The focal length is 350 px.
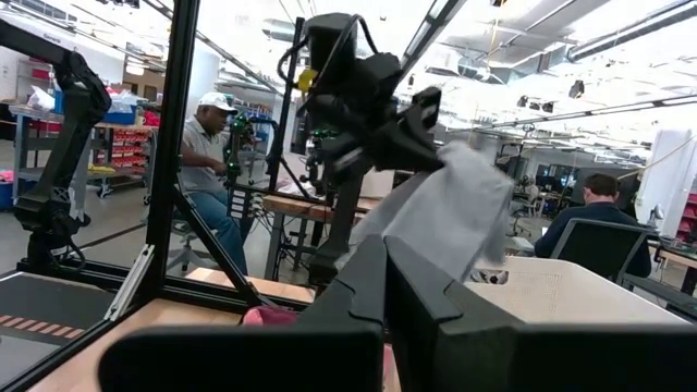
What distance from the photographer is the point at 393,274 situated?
0.272 feet

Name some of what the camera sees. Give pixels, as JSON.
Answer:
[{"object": "table", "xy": [292, 205]}]

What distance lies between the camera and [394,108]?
41.8 cm

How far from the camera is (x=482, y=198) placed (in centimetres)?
33.5

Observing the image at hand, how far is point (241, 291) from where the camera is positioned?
80.1cm

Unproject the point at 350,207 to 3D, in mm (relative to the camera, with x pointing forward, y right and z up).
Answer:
(721, 7, -25)

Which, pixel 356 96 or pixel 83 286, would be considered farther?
pixel 83 286

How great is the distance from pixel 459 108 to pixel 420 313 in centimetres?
580.0

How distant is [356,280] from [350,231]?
64.0 cm

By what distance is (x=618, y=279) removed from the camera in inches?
86.25

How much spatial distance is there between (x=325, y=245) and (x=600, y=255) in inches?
85.29

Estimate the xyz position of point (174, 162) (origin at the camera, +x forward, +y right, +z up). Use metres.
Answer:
(0.731, -0.357, 0.067)

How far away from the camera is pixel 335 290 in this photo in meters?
0.070

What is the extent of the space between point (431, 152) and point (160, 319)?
652 mm

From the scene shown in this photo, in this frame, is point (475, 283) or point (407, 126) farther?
point (475, 283)

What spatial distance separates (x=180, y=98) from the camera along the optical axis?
70.8 cm

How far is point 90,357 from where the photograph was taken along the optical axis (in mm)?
567

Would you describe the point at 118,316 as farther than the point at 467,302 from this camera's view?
Yes
